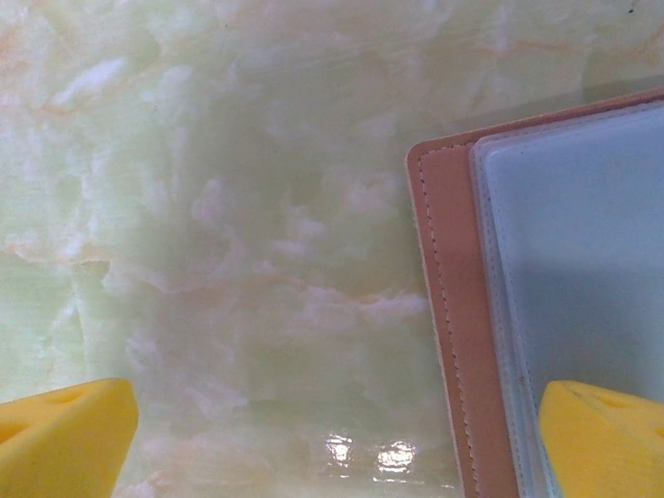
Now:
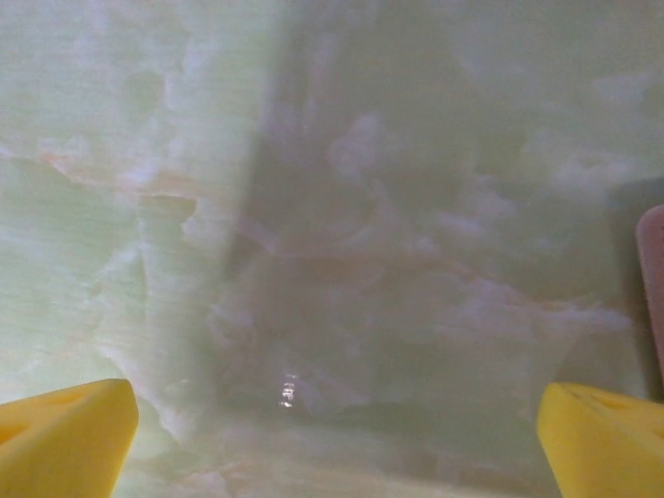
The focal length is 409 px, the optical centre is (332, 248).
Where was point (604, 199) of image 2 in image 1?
[387, 208]
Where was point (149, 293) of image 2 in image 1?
[85, 337]
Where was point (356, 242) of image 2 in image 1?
[219, 273]
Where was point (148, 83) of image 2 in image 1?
[71, 183]
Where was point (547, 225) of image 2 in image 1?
[350, 236]
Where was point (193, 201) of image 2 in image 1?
[107, 262]
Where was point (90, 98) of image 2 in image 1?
[36, 200]
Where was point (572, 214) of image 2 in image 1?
[366, 224]
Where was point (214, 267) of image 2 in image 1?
[126, 309]
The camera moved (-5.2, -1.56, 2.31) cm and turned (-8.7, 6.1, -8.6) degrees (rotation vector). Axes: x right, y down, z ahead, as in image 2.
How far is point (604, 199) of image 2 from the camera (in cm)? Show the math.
Match in image 1: (387, 208)
Lens distortion: small
Without the rotation = (387, 208) rotated by (8.7, -6.1, 8.6) degrees = (354, 150)
Parallax in x = 354 - 604 = -250 px
Pixels from centre = 354 - 332 = 22 px
Depth = (focal length · move right - pixels from centre · move ahead) / parallax = (409 · (-5.2) - 22 · 2.31) / (-250) = (-2126.8 - 50.82) / (-250) = -2177.62 / (-250) = 8.7 cm
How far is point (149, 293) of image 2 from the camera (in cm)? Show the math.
Match in image 1: (85, 337)
Lens distortion: small
Without the rotation = (85, 337) rotated by (8.7, -6.1, 8.6) degrees = (19, 235)
Parallax in x = 19 - 149 = -130 px
Pixels from centre = 19 - 332 = -313 px
Depth = (focal length · move right - pixels from centre · move ahead) / parallax = (409 · (-5.2) - (-313) · 2.31) / (-130) = (-2126.8 - (-723.03)) / (-130) = -1403.77 / (-130) = 10.8 cm
